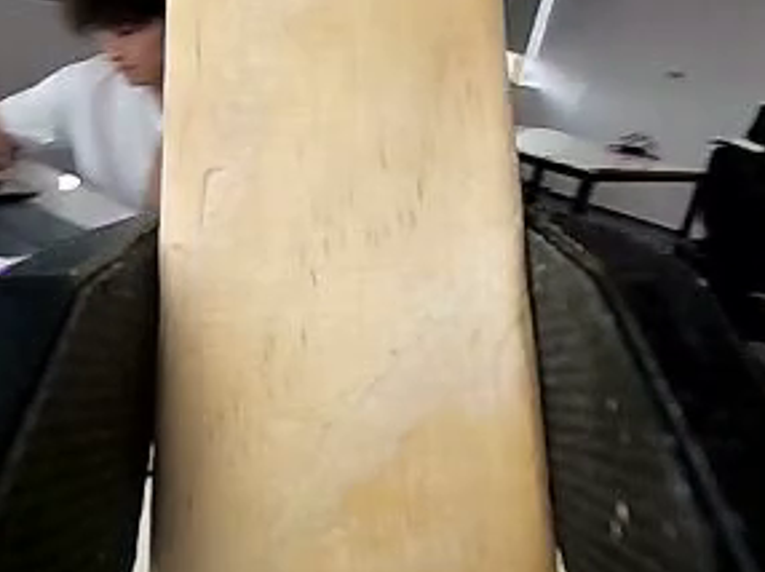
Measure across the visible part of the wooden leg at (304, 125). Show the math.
Actual span ≈ 3.8 cm
Opposite edges: (167, 125), (509, 125)
Apparent span = 509 - 167 = 342 px
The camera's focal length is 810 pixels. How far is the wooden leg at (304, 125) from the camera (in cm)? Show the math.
Depth = focal length * actual span / apparent span = 810 * 3.8 / 342 = 9.0 cm
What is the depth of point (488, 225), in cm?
8.4
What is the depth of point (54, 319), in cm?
6.6
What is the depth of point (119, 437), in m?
0.075
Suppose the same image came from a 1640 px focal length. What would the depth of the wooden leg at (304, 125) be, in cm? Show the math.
Depth = focal length * actual span / apparent span = 1640 * 3.8 / 342 = 18.2 cm
